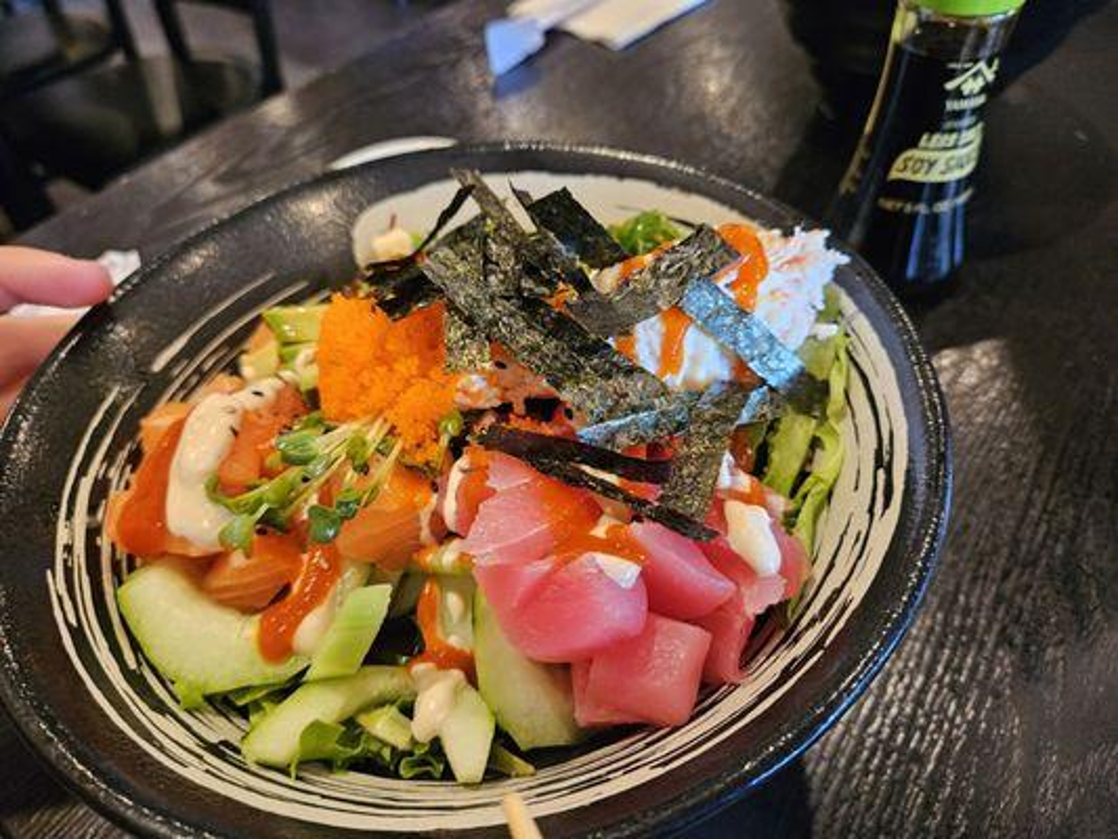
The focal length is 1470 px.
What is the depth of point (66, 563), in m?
0.365
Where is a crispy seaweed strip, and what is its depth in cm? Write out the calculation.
Position in the image: (546, 340)
Opposite edges: (426, 261), (645, 407)
Apparent span = √((645 − 426)² + (407 − 261)²) = 263 px
True span ≈ 6.5 cm
Distance from the camera = focal length × true span / apparent span = 1470 × 6.5 / 263 = 36.3 cm
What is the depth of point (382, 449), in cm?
37.1
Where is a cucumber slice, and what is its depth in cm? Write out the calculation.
Position in the image: (196, 634)
Opposite edges: (120, 586), (277, 682)
Apparent span = √((277 − 120)² + (682 − 586)²) = 184 px
True span ≈ 4.5 cm
Distance from the camera = focal length × true span / apparent span = 1470 × 4.5 / 184 = 36.0 cm
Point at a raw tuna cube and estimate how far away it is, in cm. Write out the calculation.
Position in the image: (567, 611)
Opposite edges: (493, 609), (647, 611)
Apparent span = √((647 − 493)² + (611 − 609)²) = 154 px
True span ≈ 3.4 cm
Distance from the camera = focal length × true span / apparent span = 1470 × 3.4 / 154 = 32.5 cm
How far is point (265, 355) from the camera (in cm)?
41.7
